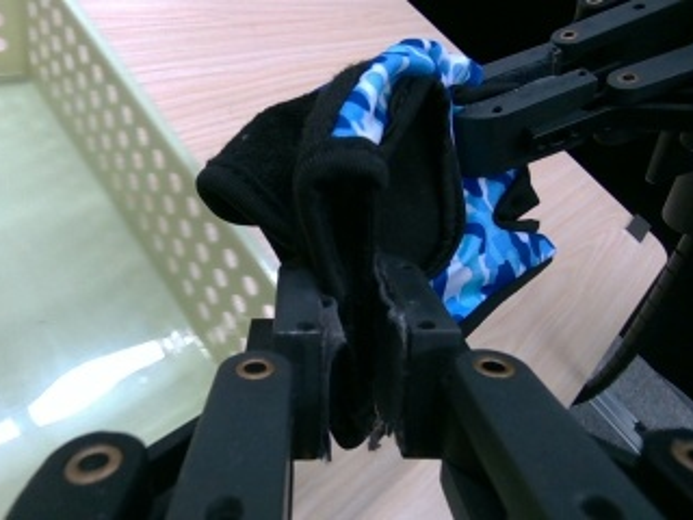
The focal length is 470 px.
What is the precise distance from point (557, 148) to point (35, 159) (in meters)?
0.268

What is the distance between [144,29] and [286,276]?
366 mm

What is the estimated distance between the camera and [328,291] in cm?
8.9

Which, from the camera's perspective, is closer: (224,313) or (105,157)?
(224,313)

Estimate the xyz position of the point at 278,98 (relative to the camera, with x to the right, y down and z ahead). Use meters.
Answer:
(-0.058, -0.136, 0.393)

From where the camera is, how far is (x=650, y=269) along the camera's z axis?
19.35 inches

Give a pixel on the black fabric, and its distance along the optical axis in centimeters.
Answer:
(369,196), 8.6 centimeters

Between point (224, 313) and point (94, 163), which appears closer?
point (224, 313)

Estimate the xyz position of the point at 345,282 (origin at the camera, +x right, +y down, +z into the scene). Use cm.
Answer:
(0.0, 0.4, 9.1)

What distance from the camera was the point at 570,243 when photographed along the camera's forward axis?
1.495ft

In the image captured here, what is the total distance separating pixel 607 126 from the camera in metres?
0.145

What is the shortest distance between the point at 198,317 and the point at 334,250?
169mm

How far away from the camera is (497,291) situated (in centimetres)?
15.2

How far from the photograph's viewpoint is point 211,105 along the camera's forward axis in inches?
13.78

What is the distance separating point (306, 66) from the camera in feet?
1.448

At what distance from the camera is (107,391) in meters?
0.209

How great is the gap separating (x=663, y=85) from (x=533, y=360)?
0.246 metres

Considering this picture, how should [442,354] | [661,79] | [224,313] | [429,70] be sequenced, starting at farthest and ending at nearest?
1. [224,313]
2. [661,79]
3. [429,70]
4. [442,354]
